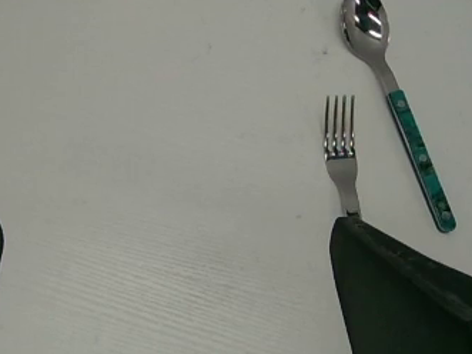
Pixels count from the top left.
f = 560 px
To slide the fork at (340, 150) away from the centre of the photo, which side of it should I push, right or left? Left.
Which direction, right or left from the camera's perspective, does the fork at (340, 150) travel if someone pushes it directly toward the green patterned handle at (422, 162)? Right.
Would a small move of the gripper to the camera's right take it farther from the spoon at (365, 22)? No.
